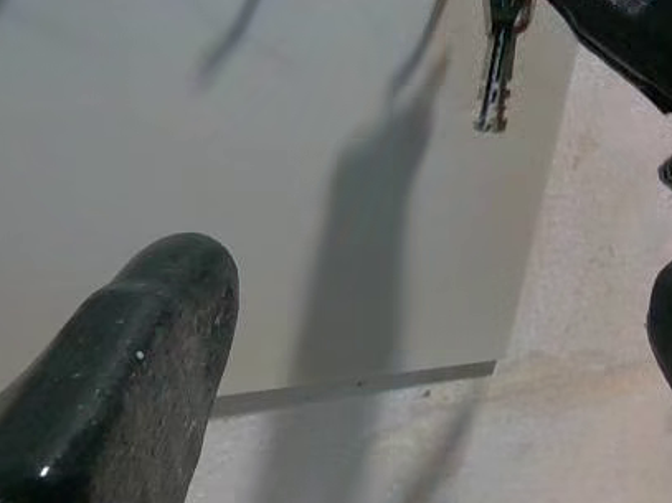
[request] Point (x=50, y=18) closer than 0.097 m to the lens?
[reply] No
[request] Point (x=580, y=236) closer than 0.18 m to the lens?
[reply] No
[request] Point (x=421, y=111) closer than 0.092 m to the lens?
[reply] No
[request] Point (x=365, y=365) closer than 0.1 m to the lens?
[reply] No
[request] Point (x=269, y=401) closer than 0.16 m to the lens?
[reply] No
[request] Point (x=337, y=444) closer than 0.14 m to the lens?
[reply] No
